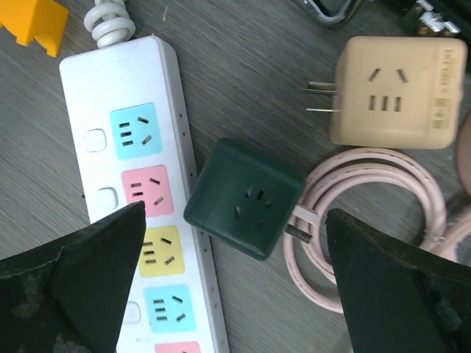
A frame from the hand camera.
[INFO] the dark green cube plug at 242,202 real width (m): 0.06
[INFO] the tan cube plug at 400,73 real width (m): 0.06
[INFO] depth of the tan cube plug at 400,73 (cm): 16
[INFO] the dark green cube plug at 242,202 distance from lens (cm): 18
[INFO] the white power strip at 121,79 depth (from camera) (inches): 8
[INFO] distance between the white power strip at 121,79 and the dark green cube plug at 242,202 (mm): 119
